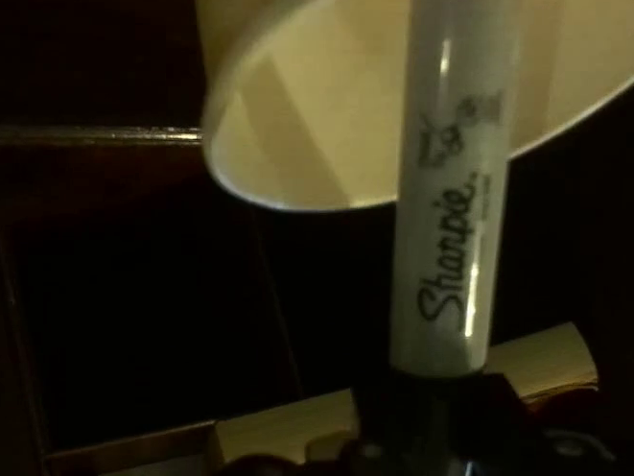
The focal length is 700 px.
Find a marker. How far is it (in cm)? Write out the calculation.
Location: (453, 200)
Endpoints: (399, 173), (508, 180)
Size in pixels = sqrt((508 - 399)^2 + (180 - 173)^2) = 109 px
True size: about 2.1 cm
Distance from the camera = focal length * true size / size in pixels = 700 * 2.1 / 109 = 13.5 cm
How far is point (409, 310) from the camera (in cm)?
15.2
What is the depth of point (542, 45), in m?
0.158
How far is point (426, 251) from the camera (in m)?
0.145
